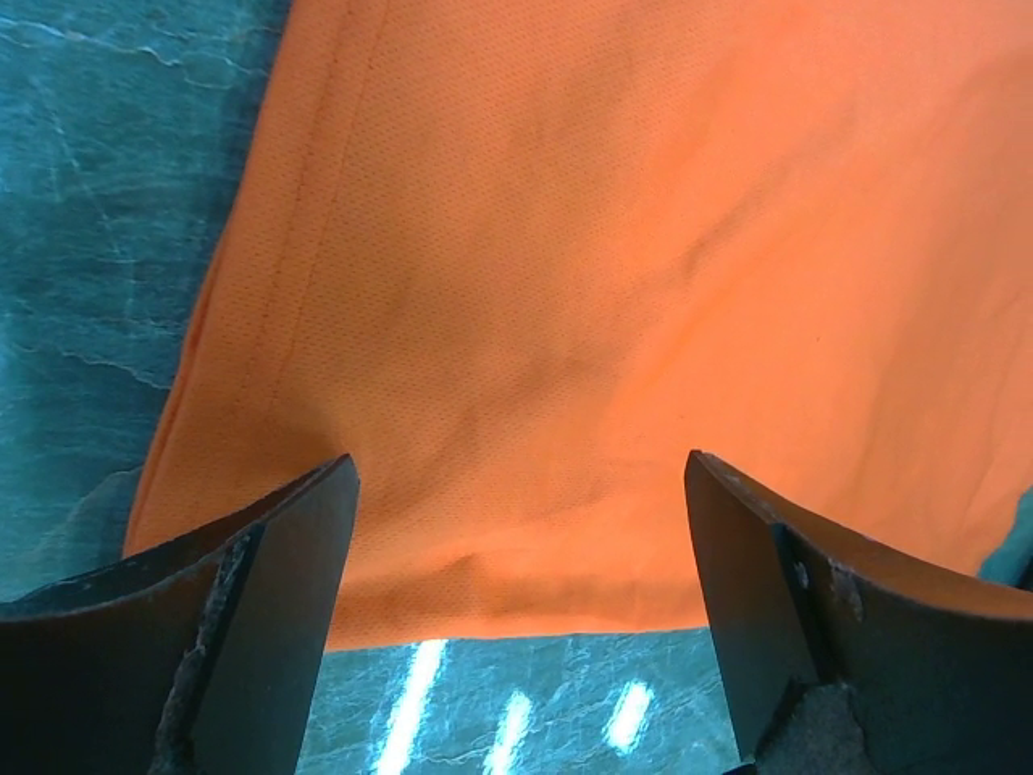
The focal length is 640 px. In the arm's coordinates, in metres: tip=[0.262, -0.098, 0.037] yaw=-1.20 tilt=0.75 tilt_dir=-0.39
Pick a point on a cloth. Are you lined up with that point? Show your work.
Cloth: pixel (546, 249)
Spot straight below the gripper: (463, 427)
Error right in the picture ~ 0.026 m
Error up in the picture ~ 0.046 m
Picture right, in the arm's axes = (cos(yaw), sin(yaw)) = (cos(-1.20), sin(-1.20)) = (0.362, -0.932)
Picture up, in the arm's axes = (-sin(yaw), cos(yaw)) = (0.932, 0.362)
Move = error right * picture right + error up * picture up = 0.026 * (0.362, -0.932) + 0.046 * (0.932, 0.362) = (0.052, -0.008) m
Goal = tip + move = (0.262, -0.098) + (0.052, -0.008) = (0.314, -0.106) m
Distance to move = sqrt(0.052**2 + (-0.008)**2) = 0.053 m
Lined up (within 0.02 m)? 0.053 >= 0.02, so no
